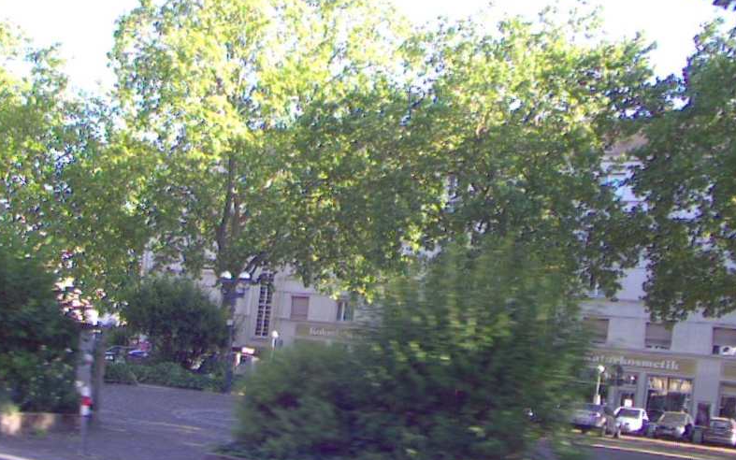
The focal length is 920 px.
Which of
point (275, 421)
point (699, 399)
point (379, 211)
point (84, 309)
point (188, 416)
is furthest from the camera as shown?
point (699, 399)

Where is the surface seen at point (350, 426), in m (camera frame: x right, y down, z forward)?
(-0.18, 1.91, 9.20)

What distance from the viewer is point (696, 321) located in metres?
57.8

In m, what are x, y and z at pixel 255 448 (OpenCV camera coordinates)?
(-1.16, 2.16, 9.33)

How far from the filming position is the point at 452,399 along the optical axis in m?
8.66

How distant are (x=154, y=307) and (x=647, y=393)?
37.8 metres

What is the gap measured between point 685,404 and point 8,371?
6310cm

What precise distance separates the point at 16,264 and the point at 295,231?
37234 millimetres

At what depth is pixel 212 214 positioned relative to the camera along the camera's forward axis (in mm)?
49546

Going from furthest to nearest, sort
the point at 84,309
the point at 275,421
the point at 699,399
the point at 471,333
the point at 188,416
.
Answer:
the point at 699,399 > the point at 188,416 > the point at 84,309 > the point at 275,421 > the point at 471,333

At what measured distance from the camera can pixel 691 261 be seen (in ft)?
137

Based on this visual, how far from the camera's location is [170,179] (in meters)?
43.4

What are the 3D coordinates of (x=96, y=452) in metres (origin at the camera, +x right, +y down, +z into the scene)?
(-3.27, 2.56, 10.66)

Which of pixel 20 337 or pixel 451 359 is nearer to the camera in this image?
pixel 451 359

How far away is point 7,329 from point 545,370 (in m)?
7.19

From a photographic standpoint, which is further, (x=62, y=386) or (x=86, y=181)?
(x=86, y=181)

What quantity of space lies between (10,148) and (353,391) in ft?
145

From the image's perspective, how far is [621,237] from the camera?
45.8 metres

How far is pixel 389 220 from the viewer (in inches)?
1399

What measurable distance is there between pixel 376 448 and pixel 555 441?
1.74m

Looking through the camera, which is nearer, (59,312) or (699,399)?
(59,312)

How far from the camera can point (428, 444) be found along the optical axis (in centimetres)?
838

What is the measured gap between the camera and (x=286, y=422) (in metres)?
9.23
